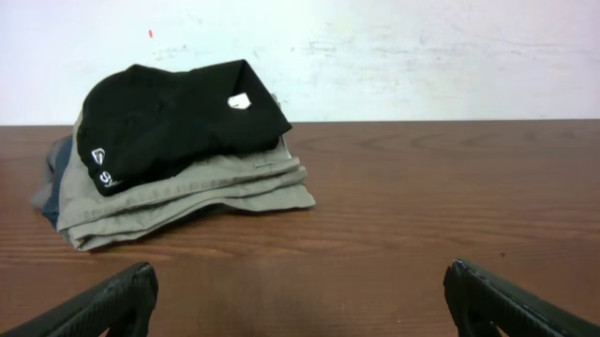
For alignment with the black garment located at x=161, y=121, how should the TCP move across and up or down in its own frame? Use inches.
Left: 6 inches, down: 1 inch.
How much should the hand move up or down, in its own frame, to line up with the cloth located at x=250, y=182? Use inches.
It's 4 inches down.
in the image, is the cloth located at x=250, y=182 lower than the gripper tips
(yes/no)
No.
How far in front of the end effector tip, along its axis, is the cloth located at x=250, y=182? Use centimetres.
24 centimetres.
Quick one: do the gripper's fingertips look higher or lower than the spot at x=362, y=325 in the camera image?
The gripper's fingertips are higher in the camera image.
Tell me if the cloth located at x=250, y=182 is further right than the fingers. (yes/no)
No.
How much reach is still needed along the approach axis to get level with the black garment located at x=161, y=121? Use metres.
0.25 metres.
